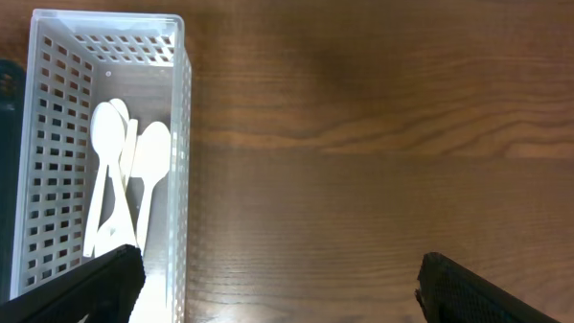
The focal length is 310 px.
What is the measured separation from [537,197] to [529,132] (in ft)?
0.256

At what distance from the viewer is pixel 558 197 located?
14.79 inches

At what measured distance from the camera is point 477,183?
14.49 inches

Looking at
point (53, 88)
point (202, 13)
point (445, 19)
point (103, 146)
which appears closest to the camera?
point (53, 88)

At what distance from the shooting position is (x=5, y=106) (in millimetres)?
320

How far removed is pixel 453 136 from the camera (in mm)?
369

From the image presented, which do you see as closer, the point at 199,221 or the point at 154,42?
the point at 154,42

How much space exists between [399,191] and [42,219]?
0.354m

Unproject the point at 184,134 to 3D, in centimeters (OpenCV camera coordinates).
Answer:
(-10.3, -2.7, 30.9)

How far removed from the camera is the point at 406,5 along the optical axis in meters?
0.374

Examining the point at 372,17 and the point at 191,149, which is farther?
the point at 372,17

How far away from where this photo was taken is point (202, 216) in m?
0.338

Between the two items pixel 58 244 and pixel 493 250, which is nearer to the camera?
pixel 58 244

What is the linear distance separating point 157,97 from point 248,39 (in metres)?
0.121

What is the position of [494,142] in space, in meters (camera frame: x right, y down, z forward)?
(0.247, -0.023, 0.373)

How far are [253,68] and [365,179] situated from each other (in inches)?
7.08

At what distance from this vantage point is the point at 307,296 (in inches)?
13.52

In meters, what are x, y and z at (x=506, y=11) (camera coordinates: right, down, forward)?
(0.270, -0.185, 0.385)

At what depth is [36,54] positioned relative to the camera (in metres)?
0.249

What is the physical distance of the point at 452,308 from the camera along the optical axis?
3.17 inches

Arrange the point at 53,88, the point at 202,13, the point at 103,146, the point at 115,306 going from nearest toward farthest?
the point at 115,306 < the point at 53,88 < the point at 103,146 < the point at 202,13

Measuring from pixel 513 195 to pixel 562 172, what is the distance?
0.225ft

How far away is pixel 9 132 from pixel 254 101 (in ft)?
0.863
